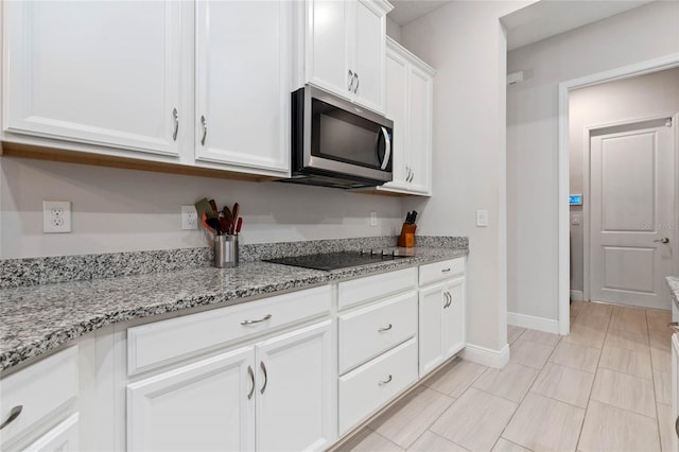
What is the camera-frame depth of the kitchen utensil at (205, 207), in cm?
151.3
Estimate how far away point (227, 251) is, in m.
1.501
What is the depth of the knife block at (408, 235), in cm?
264.5
